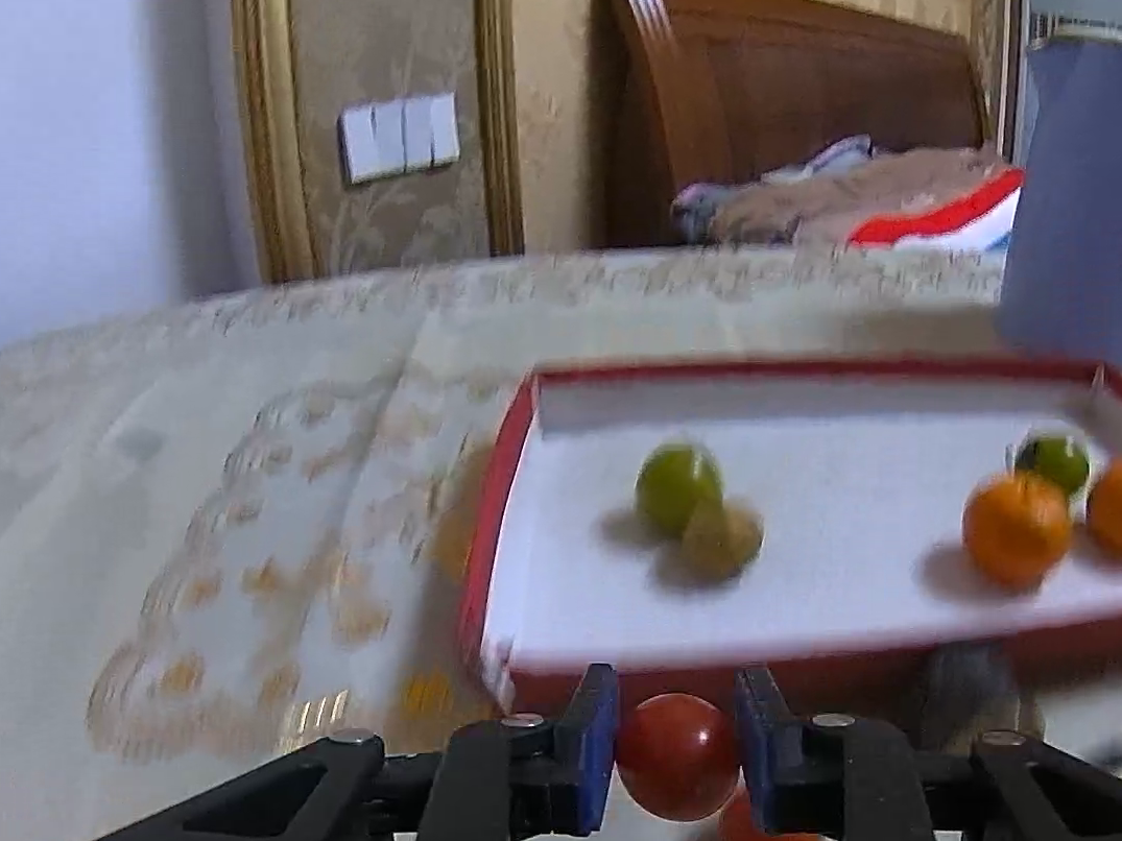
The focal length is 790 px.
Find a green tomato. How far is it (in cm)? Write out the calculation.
Position in the image: (681, 473)
Edges: (642, 515), (710, 454)
Size in the image = sqrt((710 - 642)**2 + (515 - 454)**2) = 91 px
Actual size ~ 3.5 cm
Distance from the camera = focal length * actual size / size in the image = 790 * 3.5 / 91 = 30.4 cm
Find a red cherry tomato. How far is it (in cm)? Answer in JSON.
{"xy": [674, 746], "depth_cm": 13.3}
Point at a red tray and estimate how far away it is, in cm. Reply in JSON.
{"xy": [860, 463], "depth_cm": 35.3}
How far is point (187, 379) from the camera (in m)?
0.452
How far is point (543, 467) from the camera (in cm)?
34.5
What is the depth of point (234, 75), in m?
0.676
